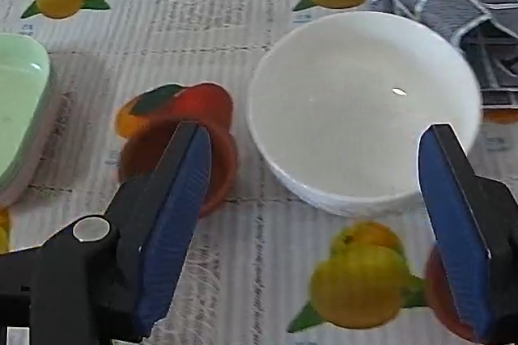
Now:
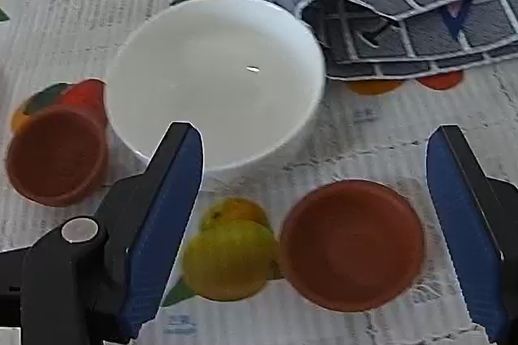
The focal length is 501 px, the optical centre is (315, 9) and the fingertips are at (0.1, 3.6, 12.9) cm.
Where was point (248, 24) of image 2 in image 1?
[395, 44]
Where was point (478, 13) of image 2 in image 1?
out of view
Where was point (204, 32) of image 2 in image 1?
[347, 48]
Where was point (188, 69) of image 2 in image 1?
[330, 85]
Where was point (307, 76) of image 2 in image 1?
[458, 104]
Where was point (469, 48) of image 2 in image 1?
out of view
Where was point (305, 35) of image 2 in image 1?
[458, 62]
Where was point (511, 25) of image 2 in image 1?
out of view
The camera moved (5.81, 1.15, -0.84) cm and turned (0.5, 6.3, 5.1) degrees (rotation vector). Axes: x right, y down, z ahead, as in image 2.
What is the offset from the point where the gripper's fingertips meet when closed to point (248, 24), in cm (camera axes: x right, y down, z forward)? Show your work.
Same point in image 1: (395, 44)
Lens distortion: small
Without the rotation = (395, 44) rotated by (-0.5, -6.3, -5.1) degrees = (342, 43)
Shift in x = 342 - 248 = 94 px
Pixels from centre = 342 - 315 = 27 px
Depth = (focal length * move right - pixels from centre * move ahead) / shift = (501 * 5.81 - 27 * (-0.84)) / 94 = (2910.81 - (-22.68)) / 94 = 2933.49 / 94 = 31.2 cm
Right of the camera = (x - centre x) * depth / focal length = (248 - 315) * 31.2 / 501 = -4.2 cm
Down from the camera = (y - centre y) * depth / focal length = (24 - 9) * 31.2 / 501 = 0.9 cm
From the fingertips = (right, down, depth) - fingertips = (-4.2, 0.9, 31.2) - (0.1, 3.6, 12.9) = (-4.3, -2.7, 18.3) cm
Is that point where the fingertips would close? no
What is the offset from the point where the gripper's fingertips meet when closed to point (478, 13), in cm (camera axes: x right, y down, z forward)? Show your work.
Same point in image 1: out of view, so can't triangulate
Estimated depth ≈ 34.2 cm
Right of the camera ≈ 11.6 cm
Down from the camera ≈ 0.3 cm
From the fingertips = (right, down, depth) - fingertips = (11.6, 0.3, 34.2) - (0.1, 3.6, 12.9) = (11.5, -3.3, 21.3) cm
Is that point where the fingertips would close? no
